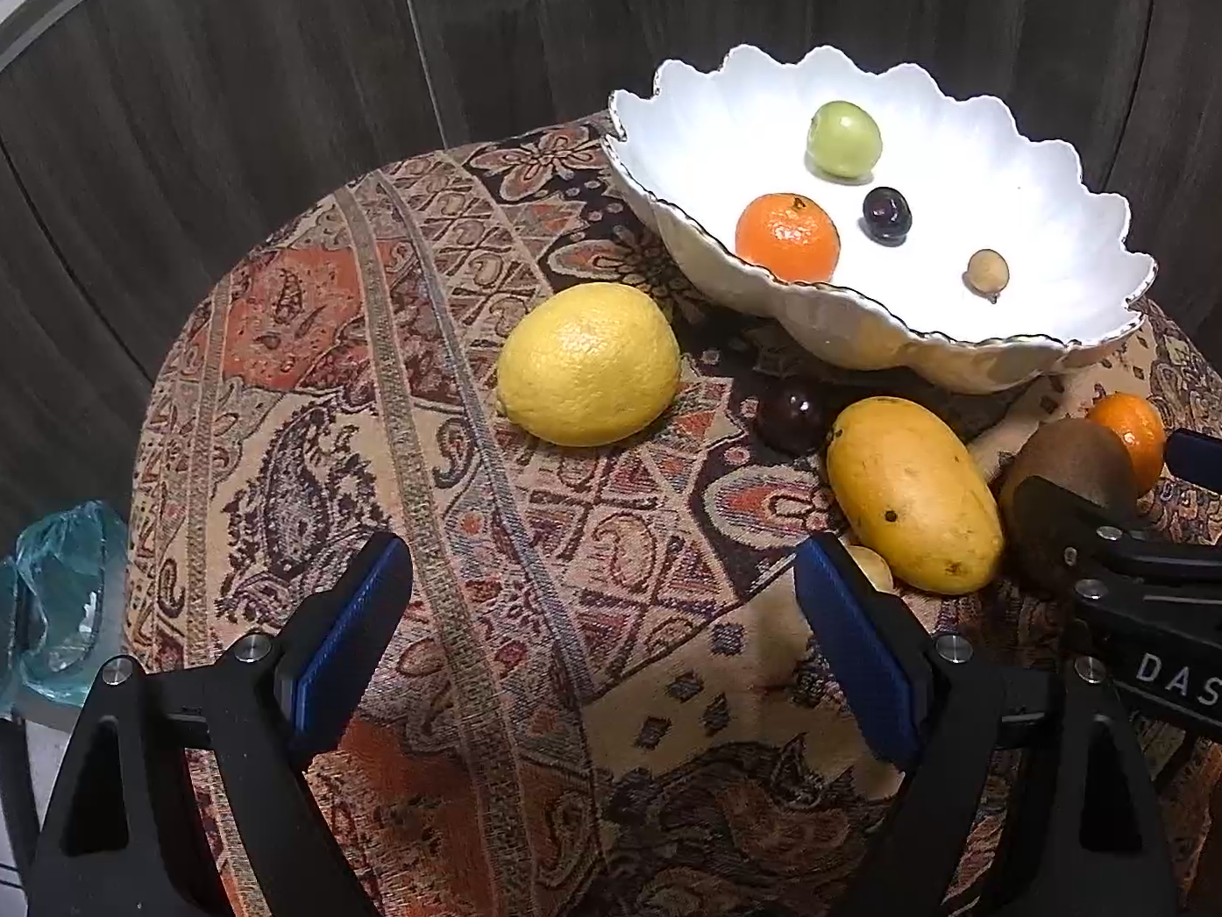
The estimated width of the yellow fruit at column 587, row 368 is 5.9 cm.
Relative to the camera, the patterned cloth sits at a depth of 13.0 cm.
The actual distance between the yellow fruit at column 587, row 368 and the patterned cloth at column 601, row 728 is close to 10.7 cm.
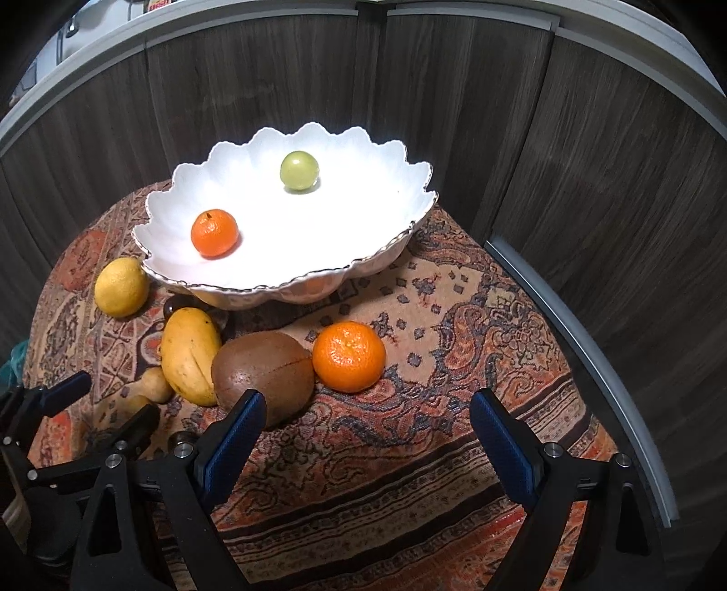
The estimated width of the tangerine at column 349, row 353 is 4.4 cm.
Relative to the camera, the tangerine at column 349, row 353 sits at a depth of 16.2 cm.
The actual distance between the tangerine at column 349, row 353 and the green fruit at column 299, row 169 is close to 22.8 cm.
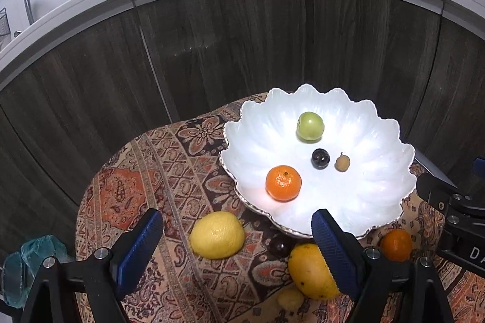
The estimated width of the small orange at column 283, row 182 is 4.7 cm.
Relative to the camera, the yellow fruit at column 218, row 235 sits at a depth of 20.8 cm.
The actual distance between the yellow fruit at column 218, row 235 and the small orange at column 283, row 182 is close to 10.5 cm.
